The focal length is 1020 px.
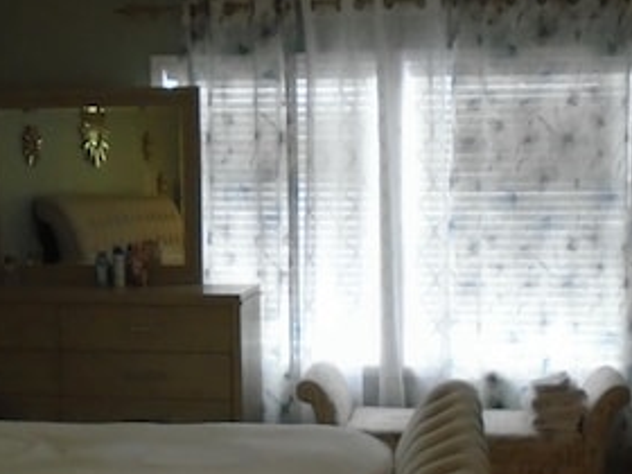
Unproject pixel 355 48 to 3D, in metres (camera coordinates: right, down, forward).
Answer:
(0.17, -0.82, 4.54)

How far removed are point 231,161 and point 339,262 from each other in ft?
2.20

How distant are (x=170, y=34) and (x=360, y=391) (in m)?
1.84

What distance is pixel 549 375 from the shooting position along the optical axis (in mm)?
4305

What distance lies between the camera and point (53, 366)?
13.8 feet

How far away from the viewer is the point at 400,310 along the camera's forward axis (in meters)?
4.52

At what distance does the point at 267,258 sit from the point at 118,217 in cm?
70

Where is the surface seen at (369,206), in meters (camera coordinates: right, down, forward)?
(0.24, -0.13, 4.56)

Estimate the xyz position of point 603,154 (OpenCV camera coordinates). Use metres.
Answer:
(1.24, -0.35, 4.42)

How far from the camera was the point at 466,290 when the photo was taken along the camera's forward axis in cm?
450

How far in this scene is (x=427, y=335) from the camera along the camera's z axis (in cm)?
453

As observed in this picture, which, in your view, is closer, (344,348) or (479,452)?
(479,452)

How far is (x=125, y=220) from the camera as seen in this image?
464 centimetres

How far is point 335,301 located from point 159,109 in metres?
1.17

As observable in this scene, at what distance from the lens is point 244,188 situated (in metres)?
4.64

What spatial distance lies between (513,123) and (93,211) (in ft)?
6.28

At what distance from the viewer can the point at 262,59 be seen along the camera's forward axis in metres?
4.59

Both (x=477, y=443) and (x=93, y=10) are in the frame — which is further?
(x=93, y=10)

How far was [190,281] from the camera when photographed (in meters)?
4.57

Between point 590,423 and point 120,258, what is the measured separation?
2.14m

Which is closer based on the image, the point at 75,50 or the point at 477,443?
the point at 477,443
